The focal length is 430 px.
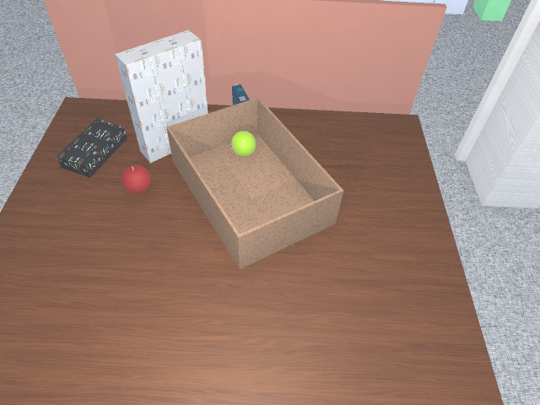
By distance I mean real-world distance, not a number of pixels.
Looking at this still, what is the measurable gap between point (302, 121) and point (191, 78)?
370 millimetres

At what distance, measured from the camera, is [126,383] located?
2.569ft

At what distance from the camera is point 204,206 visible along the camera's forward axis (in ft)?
3.33

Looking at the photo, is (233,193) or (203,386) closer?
(203,386)

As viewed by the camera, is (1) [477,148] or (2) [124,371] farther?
(1) [477,148]

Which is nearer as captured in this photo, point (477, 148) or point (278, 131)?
point (278, 131)

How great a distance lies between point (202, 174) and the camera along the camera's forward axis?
3.682 ft

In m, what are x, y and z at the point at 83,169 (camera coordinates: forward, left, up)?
(1.084, 0.467, 0.084)

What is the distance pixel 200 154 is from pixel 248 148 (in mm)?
138

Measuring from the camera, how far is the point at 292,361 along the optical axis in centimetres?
81.9

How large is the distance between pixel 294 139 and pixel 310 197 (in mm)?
151

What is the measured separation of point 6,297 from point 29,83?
1892 millimetres

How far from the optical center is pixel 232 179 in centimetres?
111.4

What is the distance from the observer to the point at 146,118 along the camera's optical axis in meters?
1.04

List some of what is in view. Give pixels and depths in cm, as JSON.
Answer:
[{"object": "box", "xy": [92, 148], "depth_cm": 111.5}]

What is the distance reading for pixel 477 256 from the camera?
1737mm

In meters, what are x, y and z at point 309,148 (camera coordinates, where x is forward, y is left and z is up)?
(1.204, -0.109, 0.149)

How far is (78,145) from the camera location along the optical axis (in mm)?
1119
